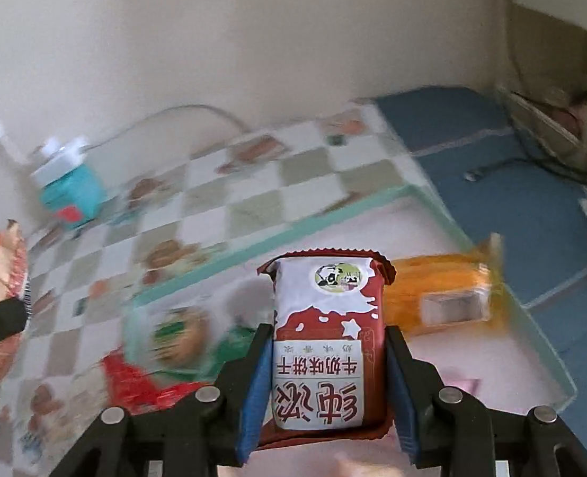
**Question:** The red packet located at (134, 377) vs the teal-rimmed tray located at (310, 223), which is nearer the lens?
**Answer:** The red packet.

**Question:** what depth is the spot at pixel (248, 201) at
Answer in cm.
**Answer:** 37.9 centimetres.

**Question:** How far would I have to move to get from the spot at pixel (503, 91) to the red packet located at (134, 377) in a straight line? Answer in cm.
**Answer:** 61.1 centimetres.

**Question:** Camera-wise, the spot at pixel (503, 91) or the orange packet located at (441, 292), which is closer?
**Answer:** The orange packet located at (441, 292).

**Question:** The spot at pixel (474, 16) is how far from the camera? Answer in cm.
**Answer:** 37.5 centimetres.

